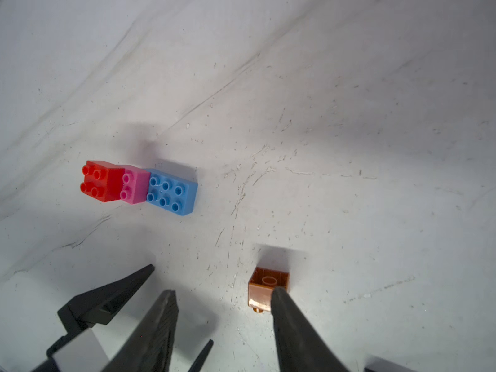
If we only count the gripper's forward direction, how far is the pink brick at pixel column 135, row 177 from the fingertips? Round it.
5in.

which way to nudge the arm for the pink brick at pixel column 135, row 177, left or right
Left.

